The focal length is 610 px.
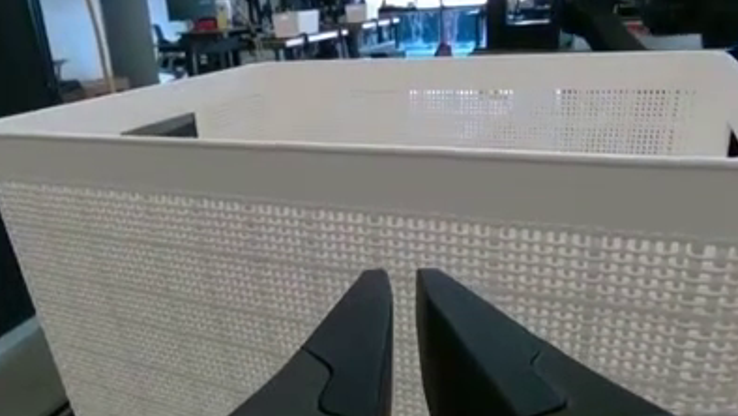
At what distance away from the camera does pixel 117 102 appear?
39.1 centimetres

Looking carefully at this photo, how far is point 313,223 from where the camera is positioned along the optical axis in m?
0.24

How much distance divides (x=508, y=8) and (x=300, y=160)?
1.07m

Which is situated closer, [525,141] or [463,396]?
[463,396]

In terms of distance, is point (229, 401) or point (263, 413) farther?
point (229, 401)

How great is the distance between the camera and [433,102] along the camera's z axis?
48.0 centimetres

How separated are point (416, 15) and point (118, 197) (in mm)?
4486

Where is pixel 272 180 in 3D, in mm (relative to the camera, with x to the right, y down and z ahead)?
(-38, -11, 234)

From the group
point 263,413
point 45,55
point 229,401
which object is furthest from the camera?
point 45,55

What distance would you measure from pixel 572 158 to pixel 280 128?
0.38 m

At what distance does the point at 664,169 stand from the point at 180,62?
373.6 centimetres

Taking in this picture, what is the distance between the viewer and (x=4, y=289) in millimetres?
1958

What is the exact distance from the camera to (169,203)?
25.7 centimetres

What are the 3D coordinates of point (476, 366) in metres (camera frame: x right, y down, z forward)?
(0.012, 0.018, 0.072)

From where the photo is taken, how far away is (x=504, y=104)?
459mm

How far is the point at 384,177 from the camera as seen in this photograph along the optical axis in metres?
0.22

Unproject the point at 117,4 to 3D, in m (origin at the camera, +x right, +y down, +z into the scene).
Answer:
(-1.538, -1.240, 3.567)

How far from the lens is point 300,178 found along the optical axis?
0.23m

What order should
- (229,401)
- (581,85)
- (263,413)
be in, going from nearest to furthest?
1. (263,413)
2. (229,401)
3. (581,85)

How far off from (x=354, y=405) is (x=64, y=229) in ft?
0.88

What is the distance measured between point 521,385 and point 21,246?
306 mm

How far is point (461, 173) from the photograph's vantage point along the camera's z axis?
0.678 feet

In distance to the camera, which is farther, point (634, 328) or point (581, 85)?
point (581, 85)
